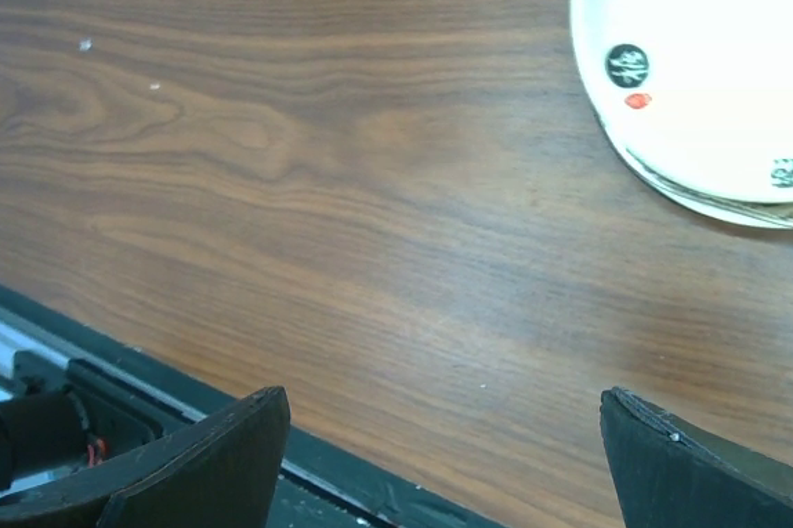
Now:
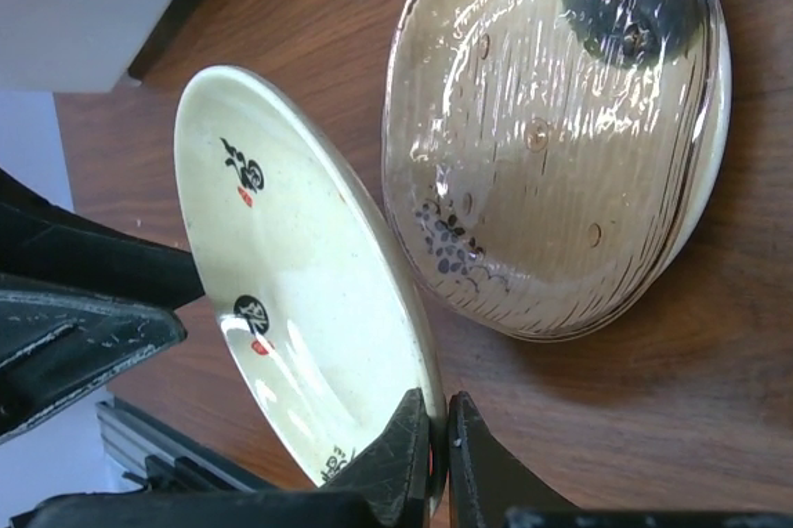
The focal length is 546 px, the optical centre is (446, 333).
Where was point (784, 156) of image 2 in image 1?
out of view
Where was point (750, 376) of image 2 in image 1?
out of view
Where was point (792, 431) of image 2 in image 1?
out of view
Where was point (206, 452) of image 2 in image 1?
[131, 355]
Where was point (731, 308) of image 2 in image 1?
out of view
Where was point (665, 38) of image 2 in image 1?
out of view
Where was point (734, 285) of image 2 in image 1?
out of view
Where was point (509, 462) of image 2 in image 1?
on the gripper
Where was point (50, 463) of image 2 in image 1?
out of view
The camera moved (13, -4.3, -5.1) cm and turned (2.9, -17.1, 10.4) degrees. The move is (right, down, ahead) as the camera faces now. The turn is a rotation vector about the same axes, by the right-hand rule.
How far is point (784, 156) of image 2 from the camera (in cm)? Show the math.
Same point in image 1: out of view, so can't triangulate
Estimated depth ~ 16.5 cm
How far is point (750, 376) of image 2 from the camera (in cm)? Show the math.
Same point in image 1: out of view, so can't triangulate
Estimated depth ~ 18.3 cm
